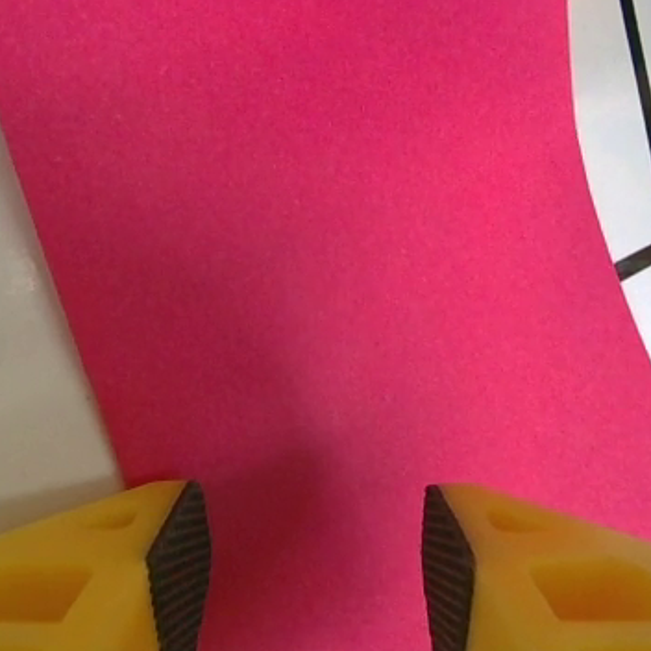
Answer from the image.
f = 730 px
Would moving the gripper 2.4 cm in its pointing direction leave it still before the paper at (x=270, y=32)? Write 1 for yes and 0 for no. 1
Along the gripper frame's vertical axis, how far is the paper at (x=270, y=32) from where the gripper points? 5.4 cm up
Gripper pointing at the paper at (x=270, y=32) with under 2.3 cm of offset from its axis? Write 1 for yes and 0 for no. 0
